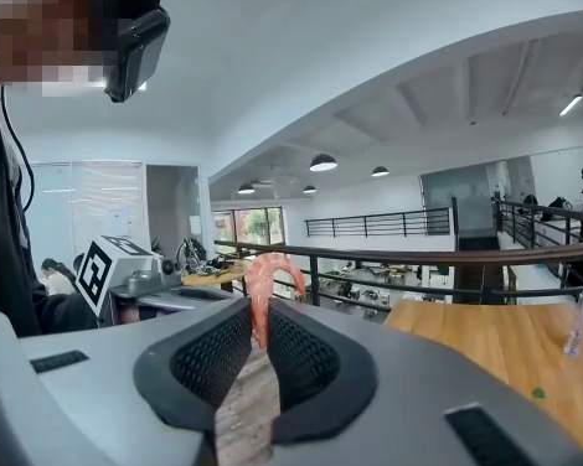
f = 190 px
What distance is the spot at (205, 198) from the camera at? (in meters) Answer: About 2.62 metres.
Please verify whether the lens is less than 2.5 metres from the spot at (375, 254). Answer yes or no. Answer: Yes.
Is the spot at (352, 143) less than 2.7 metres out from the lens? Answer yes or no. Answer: No.
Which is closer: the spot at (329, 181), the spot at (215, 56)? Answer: The spot at (215, 56).
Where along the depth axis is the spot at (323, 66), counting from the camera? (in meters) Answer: About 1.08 metres.
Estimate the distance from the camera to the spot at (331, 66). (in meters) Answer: About 1.03 metres.
